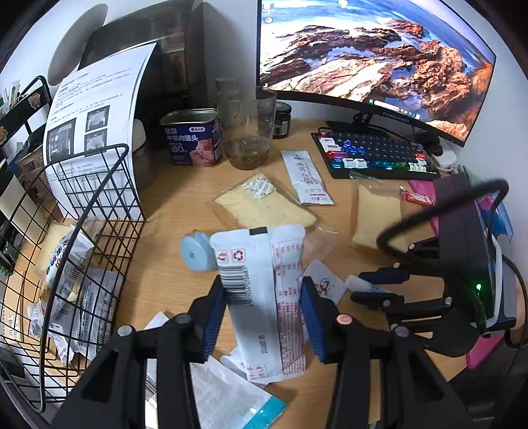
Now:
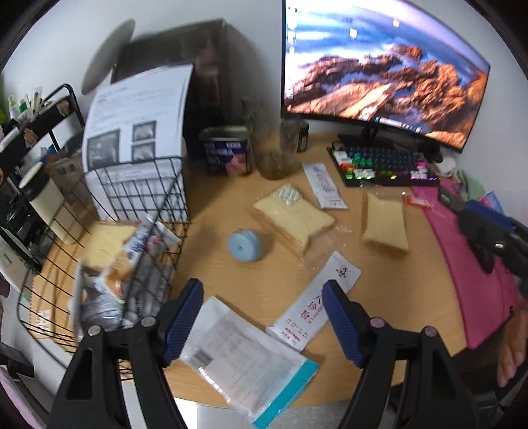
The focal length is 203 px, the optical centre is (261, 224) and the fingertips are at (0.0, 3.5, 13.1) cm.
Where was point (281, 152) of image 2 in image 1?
[253, 136]
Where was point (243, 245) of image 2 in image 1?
[195, 251]
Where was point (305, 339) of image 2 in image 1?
[270, 370]
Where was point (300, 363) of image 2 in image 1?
[263, 400]
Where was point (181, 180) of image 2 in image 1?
[131, 172]
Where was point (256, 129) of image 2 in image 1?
[222, 110]
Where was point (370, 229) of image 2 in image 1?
[360, 231]
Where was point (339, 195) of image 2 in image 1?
[323, 188]
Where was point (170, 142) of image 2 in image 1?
[121, 129]
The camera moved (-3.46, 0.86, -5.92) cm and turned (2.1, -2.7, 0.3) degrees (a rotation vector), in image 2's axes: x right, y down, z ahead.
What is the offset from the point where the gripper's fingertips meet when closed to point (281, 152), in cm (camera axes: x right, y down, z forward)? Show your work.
Match in image 1: (253, 136)
Lens distortion: too large to triangulate
Depth by eye ≈ 33.5 cm
Right of the camera ≈ 3.5 cm
Down from the camera ≈ -12.6 cm
Offset = (right, down, depth) - fingertips = (3.5, -12.6, 33.5) - (0.0, 3.5, 13.1) = (3.5, -16.1, 20.4) cm
Would the fingertips close on that exact spot? no
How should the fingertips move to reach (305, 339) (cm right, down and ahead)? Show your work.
Match in image 1: (270, 370)
Lens distortion: too large to triangulate
Depth by eye ≈ 20.4 cm
Right of the camera ≈ 5.0 cm
Down from the camera ≈ 13.2 cm
Offset = (right, down, depth) - fingertips = (5.0, 13.2, 20.4) - (0.0, 3.5, 13.1) = (5.0, 9.7, 7.3) cm
Would the fingertips close on that exact spot? no
